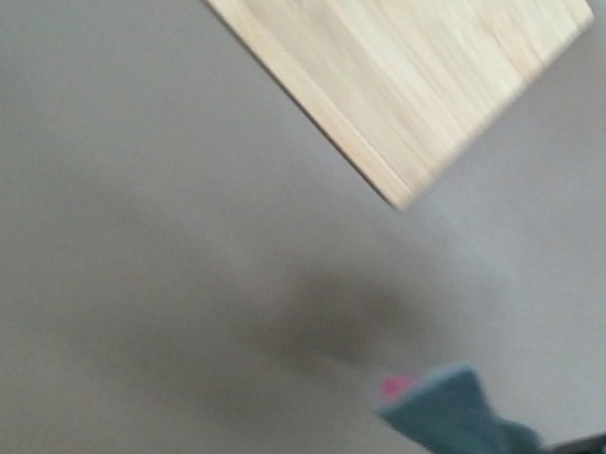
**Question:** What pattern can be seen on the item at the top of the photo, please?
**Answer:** Streaky wood grain

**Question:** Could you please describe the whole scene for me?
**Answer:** The photo looks at a plain grey surface with a light wooden board or block at the top right. At the bottom right there is a blurry blue-grey shape with a small pink spot beside it, which may be part of the gripper. A soft, darker shadow falls on the surface near it.

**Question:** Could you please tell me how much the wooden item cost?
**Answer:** I can't tell from the photo.

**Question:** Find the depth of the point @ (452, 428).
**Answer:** 38 centimeters.

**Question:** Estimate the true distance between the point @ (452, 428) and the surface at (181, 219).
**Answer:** 27 centimeters.

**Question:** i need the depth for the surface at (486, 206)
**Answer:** 60 centimeters.

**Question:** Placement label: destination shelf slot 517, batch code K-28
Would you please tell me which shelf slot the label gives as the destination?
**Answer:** The label gives shelf slot 517 as the destination.

